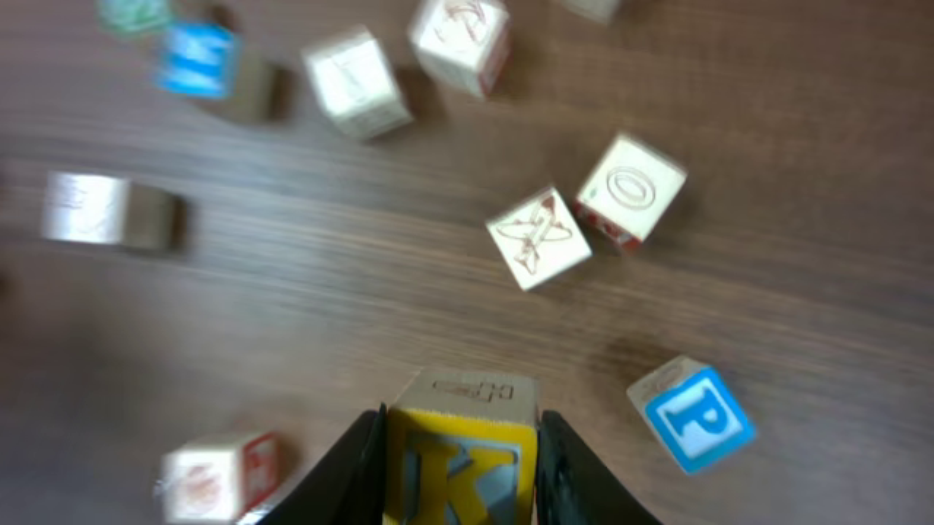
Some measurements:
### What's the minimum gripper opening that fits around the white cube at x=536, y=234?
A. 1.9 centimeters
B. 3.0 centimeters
B

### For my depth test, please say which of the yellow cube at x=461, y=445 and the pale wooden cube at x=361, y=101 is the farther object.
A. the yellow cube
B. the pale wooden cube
B

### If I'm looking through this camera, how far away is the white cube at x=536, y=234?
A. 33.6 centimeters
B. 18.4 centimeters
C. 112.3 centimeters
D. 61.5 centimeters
B

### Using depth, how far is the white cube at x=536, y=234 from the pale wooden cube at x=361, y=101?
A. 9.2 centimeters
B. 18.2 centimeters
A

